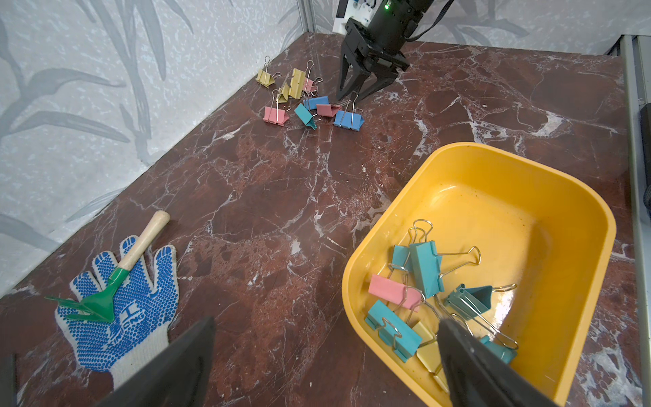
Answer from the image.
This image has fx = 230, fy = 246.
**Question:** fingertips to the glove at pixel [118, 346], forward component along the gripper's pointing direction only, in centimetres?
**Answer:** About 10.6 centimetres.

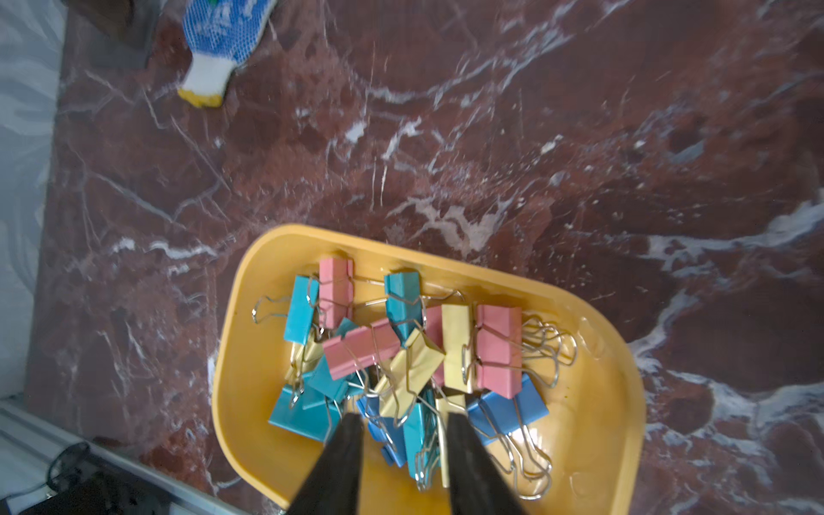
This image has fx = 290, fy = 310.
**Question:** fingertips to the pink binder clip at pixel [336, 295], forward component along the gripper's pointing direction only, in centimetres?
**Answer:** About 12.5 centimetres.

